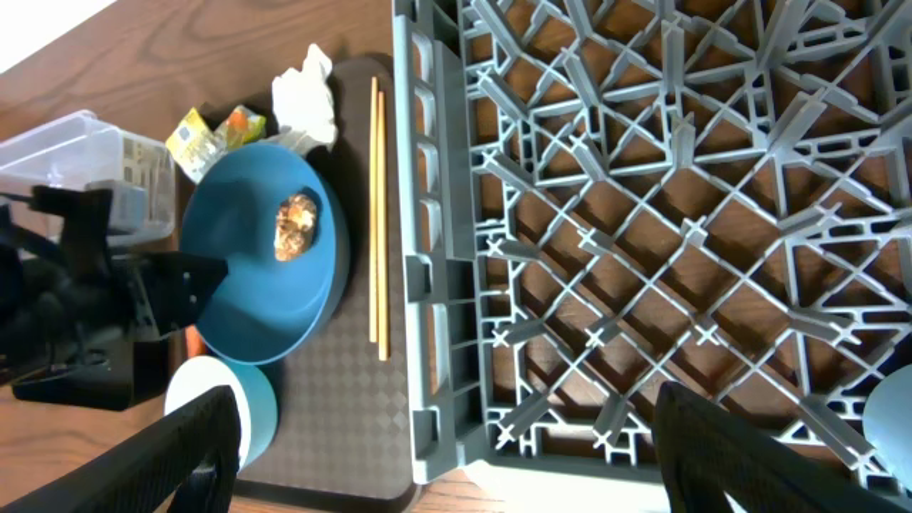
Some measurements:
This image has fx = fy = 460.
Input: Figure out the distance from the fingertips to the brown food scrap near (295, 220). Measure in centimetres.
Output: About 37.2 cm from the brown food scrap near (295, 220).
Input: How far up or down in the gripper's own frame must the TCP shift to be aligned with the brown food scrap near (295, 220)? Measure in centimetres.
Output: The gripper's vertical error to the brown food scrap near (295, 220), expressed in its own frame, is 7.9 cm down.
